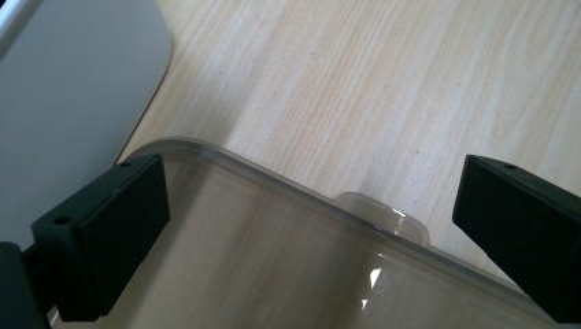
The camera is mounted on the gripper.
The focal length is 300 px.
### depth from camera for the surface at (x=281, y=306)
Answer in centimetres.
12.9 centimetres

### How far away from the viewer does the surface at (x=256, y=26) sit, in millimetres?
154 millimetres

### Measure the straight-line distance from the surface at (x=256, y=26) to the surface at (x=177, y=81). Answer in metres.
0.050 metres

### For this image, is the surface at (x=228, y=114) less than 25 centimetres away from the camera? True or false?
true

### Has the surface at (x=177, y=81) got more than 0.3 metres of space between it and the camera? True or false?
false

